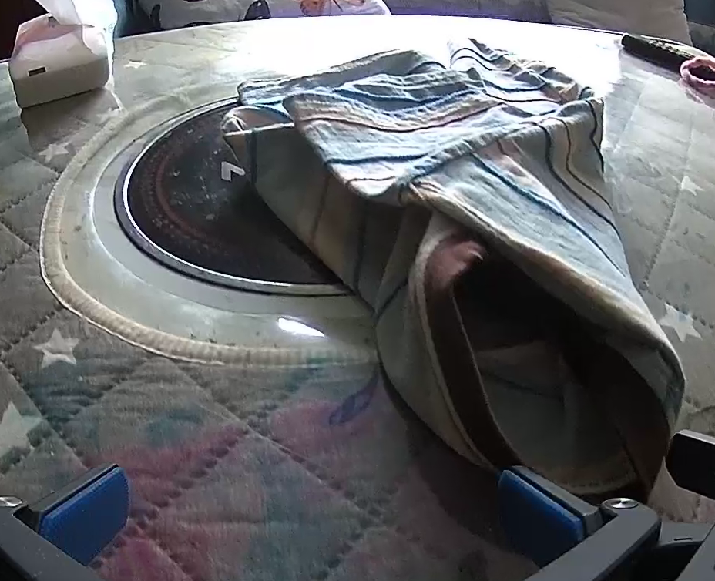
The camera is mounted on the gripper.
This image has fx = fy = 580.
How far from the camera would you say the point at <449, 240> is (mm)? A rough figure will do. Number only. 200
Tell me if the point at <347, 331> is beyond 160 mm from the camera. Yep
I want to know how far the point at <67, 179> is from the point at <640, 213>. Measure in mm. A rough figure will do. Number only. 351
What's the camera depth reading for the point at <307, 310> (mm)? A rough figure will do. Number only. 244
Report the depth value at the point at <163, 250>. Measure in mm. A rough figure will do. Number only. 276
